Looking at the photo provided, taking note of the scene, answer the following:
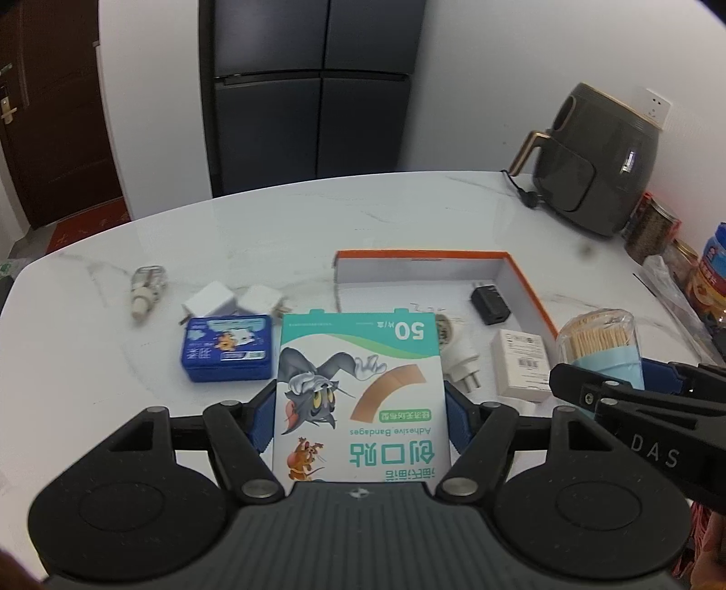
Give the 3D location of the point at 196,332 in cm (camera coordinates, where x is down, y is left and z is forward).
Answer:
(1.9, 16.0, 29.9)

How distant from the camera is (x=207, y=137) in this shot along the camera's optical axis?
3.420 feet

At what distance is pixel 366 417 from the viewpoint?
0.123 meters

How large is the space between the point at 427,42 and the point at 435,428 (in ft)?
4.956

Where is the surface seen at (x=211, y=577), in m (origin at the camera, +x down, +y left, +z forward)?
(0.040, 0.023, 0.035)

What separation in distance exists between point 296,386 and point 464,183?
2.123 ft

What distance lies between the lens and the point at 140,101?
30.91 inches

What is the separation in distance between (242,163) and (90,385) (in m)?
1.131

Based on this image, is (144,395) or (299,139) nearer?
(144,395)

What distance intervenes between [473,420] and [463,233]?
467 millimetres

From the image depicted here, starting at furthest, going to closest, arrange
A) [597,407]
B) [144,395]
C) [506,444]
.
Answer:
[144,395]
[597,407]
[506,444]

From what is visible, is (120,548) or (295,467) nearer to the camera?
(120,548)

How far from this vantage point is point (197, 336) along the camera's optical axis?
0.973 ft

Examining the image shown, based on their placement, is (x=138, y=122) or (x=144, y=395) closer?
(x=144, y=395)

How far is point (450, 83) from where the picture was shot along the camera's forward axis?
1.074 m

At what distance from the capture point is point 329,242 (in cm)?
46.4

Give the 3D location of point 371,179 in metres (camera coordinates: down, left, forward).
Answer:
(-0.252, -0.017, 0.609)

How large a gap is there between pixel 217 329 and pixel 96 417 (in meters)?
0.165

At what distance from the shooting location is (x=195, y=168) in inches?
42.25

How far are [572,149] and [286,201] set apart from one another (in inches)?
21.94

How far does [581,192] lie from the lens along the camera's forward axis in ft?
1.778

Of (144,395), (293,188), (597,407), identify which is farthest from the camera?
(293,188)

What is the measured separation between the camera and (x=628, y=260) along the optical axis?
1.882 feet
